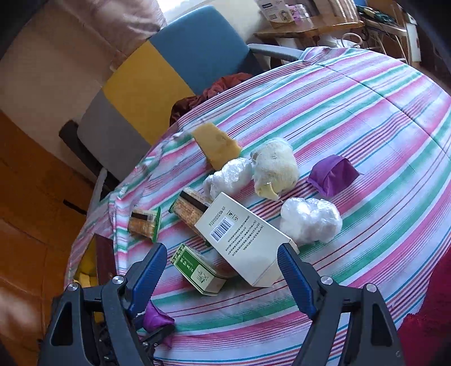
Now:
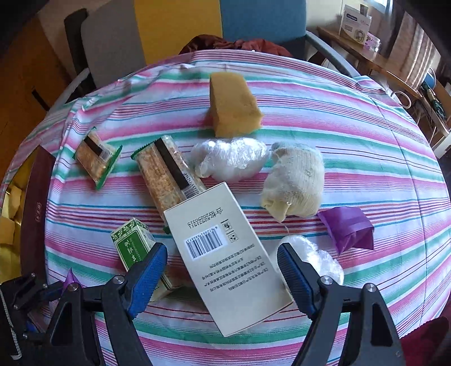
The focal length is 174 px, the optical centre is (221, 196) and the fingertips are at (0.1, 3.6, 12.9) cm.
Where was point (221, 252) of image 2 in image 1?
[232, 229]
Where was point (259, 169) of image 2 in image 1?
[250, 175]
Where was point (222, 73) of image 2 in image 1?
[199, 128]
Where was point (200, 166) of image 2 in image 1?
[210, 193]
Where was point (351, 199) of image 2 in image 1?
[331, 154]
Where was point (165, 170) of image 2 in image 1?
[192, 208]
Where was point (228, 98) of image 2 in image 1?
[208, 143]
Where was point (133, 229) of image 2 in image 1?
[183, 250]
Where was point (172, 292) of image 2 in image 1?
[224, 283]
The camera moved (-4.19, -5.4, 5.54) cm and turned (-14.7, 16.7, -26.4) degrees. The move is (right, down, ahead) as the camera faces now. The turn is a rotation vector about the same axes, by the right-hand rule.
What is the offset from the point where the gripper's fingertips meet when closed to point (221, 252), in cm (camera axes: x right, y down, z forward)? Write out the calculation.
Match in image 1: (232, 229)
Lens distortion: small
With the camera's turn undone = (232, 229) rotated by (14.7, -16.7, 26.4) degrees = (176, 175)
Parallax in y = 175 − 252 = -77 px
Pixels from centre = 175 − 196 = -21 px
Depth = (focal length × move down − pixels from centre × move ahead) ÷ parallax = (174 × (-5.4) − (-21) × 5.54) ÷ (-77) = (-939.6 − (-116.34)) ÷ (-77) = -823.26 ÷ (-77) = 10.7 cm
Right of the camera ≈ 0.0 cm
Down from the camera ≈ 3.6 cm
Offset = (right, down, depth) − fingertips = (0.0, 3.6, 10.7) − (0.1, 3.6, 12.9) = (-0.1, 0.0, -2.2) cm
Between the fingers? yes
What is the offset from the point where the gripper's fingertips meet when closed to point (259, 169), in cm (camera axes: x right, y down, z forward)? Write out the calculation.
Match in image 1: (250, 175)
Lens distortion: small
With the camera's turn undone = (250, 175) rotated by (14.7, -16.7, 26.4) degrees = (218, 134)
Parallax in x = 218 − 259 = -41 px
Pixels from centre = 218 − 221 = -3 px
Depth = (focal length × move right − pixels from centre × move ahead) ÷ parallax = (174 × (-4.19) − (-3) × 5.54) ÷ (-41) = (-729.06 − (-16.62)) ÷ (-41) = -712.44 ÷ (-41) = 17.4 cm
Right of the camera = (x − centre x) × depth ÷ focal length = (259 − 221) × 17.4 ÷ 174 = 3.8 cm
Down from the camera = (y − centre y) × depth ÷ focal length = (169 − 196) × 17.4 ÷ 174 = -2.7 cm
Offset = (right, down, depth) − fingertips = (3.8, -2.7, 17.4) − (0.1, 3.6, 12.9) = (3.7, -6.3, 4.5) cm
Between the fingers? no
